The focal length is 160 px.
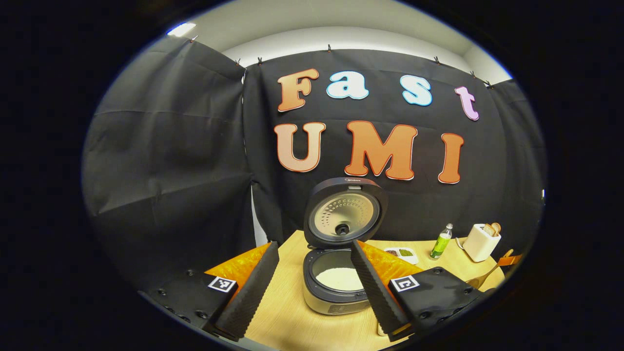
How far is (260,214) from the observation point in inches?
42.99

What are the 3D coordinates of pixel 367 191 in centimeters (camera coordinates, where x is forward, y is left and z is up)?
(34.5, -12.9, -3.7)

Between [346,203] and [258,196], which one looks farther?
[258,196]

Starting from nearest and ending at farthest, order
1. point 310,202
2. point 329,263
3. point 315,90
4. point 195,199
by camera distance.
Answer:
point 310,202
point 329,263
point 195,199
point 315,90

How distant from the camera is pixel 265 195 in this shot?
42.08 inches

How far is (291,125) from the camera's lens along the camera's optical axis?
2.885 feet

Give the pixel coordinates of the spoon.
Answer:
(480, 280)

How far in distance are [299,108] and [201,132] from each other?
586mm

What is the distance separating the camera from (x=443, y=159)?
2.020ft

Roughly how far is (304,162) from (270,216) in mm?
554

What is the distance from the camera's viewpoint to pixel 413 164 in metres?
0.68

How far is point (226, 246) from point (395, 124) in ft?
4.20

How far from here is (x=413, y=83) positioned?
60.1 cm

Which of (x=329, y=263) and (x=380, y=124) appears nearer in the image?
(x=329, y=263)

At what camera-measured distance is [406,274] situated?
0.07m

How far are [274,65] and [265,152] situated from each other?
77.8 centimetres

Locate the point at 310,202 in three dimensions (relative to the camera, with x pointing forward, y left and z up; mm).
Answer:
(350, 4, -64)

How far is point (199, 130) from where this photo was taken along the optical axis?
0.64 meters

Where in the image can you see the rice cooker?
(336, 292)
